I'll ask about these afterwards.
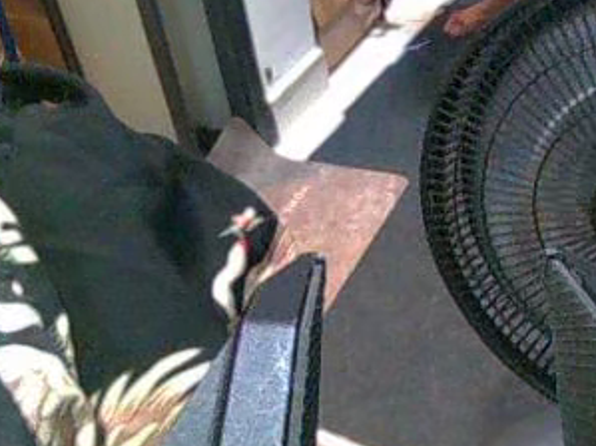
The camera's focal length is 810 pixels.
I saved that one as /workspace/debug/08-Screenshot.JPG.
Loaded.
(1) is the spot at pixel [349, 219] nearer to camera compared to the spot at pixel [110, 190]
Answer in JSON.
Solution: {"answer": false}
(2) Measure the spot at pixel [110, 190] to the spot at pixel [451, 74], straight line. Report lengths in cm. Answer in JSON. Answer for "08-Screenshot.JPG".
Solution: {"answer_cm": 29}
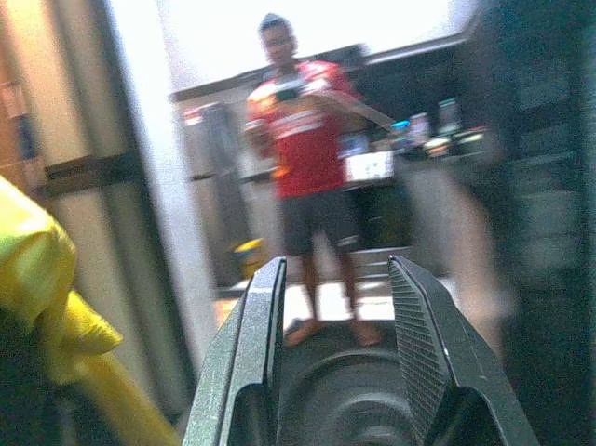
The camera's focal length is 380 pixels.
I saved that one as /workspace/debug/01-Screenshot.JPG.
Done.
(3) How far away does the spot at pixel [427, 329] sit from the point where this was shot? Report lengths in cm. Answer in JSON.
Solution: {"answer_cm": 8}
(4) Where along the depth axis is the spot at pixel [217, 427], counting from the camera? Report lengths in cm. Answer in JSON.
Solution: {"answer_cm": 6}
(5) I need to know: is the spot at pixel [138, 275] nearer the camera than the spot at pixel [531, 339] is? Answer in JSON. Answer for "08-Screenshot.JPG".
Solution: {"answer": true}
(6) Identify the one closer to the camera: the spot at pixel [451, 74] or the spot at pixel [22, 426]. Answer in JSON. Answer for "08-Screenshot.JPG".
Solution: {"answer": "spot at pixel [22, 426]"}
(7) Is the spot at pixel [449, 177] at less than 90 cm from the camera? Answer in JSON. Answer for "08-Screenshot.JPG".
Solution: {"answer": true}
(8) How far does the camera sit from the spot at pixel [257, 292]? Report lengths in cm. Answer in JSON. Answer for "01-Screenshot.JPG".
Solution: {"answer_cm": 9}
